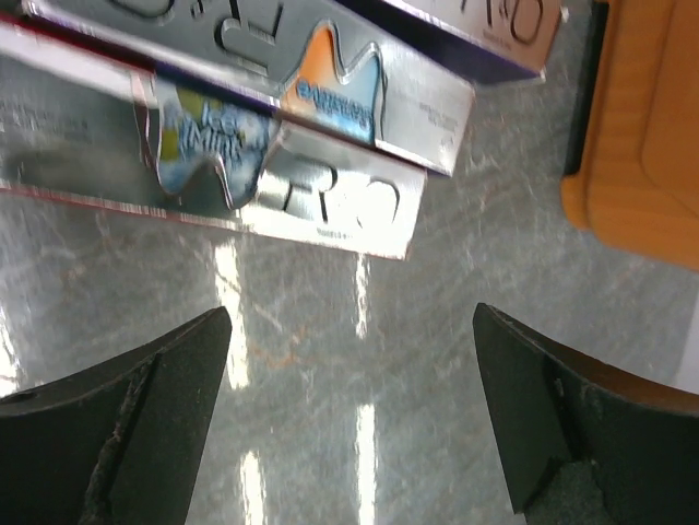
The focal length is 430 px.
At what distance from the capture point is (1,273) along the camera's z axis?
0.168 m

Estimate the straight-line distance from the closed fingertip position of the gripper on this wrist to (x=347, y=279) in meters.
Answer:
0.111

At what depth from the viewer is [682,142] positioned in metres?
0.266

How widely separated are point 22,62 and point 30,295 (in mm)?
94

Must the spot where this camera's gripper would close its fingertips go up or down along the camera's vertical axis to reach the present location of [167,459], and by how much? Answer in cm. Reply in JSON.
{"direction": "down", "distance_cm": 2.7}

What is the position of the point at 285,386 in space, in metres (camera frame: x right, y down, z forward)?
(-0.042, 0.073, 0.256)

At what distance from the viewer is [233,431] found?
244 mm

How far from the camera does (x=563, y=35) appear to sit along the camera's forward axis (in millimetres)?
309

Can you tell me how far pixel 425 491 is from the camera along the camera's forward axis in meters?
0.361

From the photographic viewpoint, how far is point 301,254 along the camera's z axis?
23.9cm

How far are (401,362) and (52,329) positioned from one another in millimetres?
208

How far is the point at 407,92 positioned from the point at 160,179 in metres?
0.119

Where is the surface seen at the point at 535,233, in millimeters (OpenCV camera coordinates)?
(148, -25, 351)

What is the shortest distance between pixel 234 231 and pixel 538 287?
276mm

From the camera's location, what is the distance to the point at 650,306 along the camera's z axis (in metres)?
0.517

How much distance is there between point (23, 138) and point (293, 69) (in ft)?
0.314

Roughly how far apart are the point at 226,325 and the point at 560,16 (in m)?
0.251

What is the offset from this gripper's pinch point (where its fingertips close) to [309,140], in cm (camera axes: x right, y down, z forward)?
(-1.8, -7.1, 3.1)

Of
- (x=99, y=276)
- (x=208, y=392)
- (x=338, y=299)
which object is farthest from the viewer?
(x=338, y=299)

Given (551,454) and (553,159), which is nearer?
(551,454)

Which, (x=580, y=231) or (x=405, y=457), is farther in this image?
(x=580, y=231)

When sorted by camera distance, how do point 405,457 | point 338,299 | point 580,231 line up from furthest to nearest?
point 580,231 → point 405,457 → point 338,299

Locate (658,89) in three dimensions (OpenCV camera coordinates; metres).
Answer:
(0.197, -0.114, 0.277)

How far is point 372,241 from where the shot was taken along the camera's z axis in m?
0.211

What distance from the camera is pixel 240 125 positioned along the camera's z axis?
0.541ft

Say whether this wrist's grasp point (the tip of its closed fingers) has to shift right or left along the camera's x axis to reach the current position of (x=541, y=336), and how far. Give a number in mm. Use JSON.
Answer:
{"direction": "right", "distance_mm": 51}

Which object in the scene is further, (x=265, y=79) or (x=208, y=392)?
(x=265, y=79)
